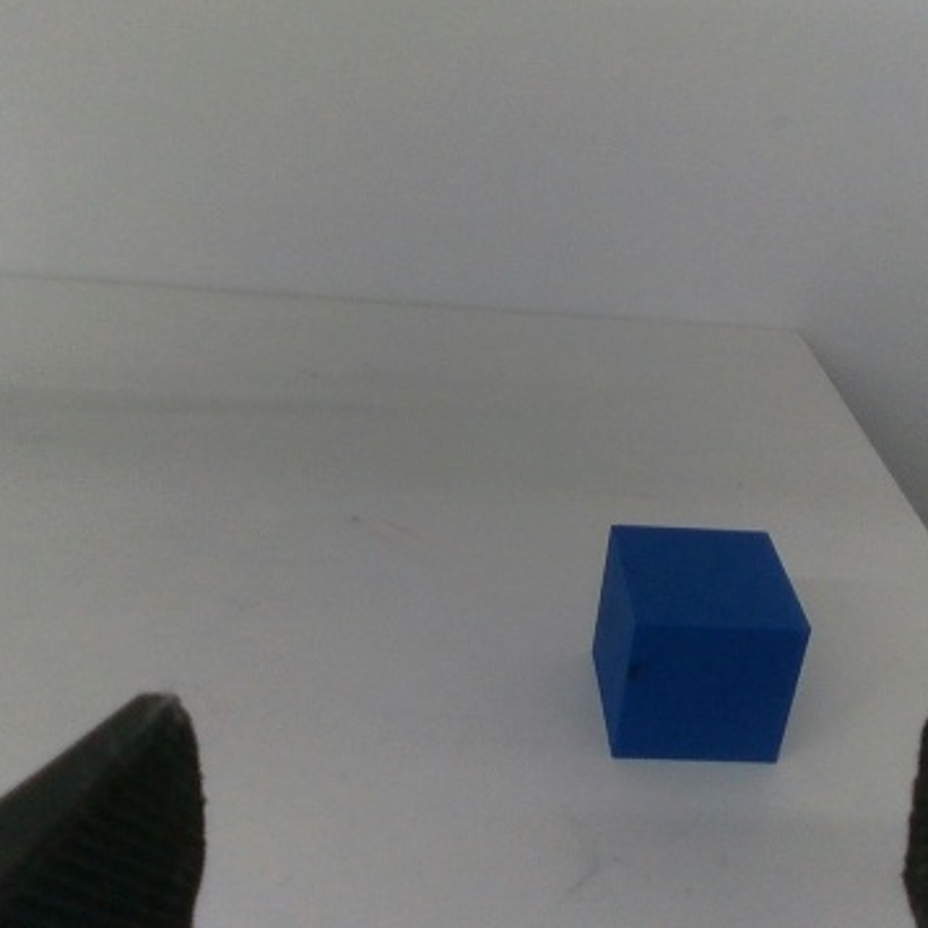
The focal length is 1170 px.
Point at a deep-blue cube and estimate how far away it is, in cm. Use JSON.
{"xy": [700, 630], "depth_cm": 32.0}
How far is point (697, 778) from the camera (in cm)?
33.9
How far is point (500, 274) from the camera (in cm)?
63.0
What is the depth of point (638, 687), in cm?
33.0
